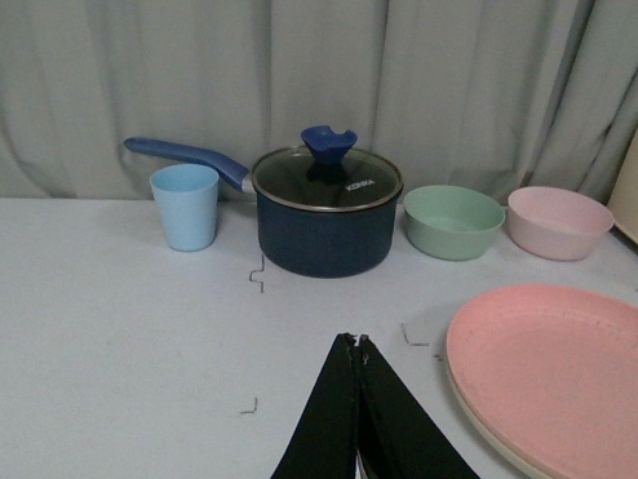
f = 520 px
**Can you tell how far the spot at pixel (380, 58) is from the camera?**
around 58.5 cm

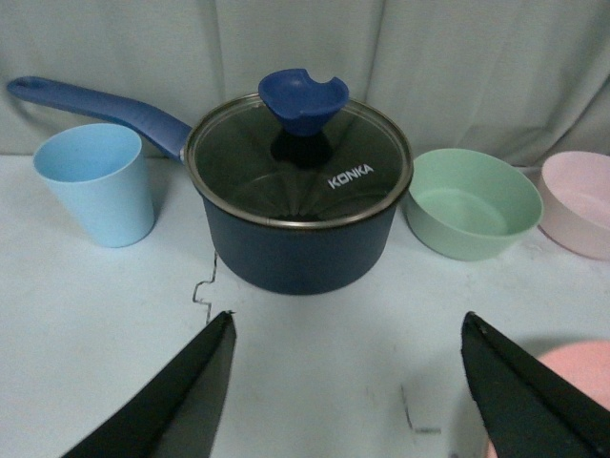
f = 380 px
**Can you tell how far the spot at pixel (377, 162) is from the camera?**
around 27.7 cm

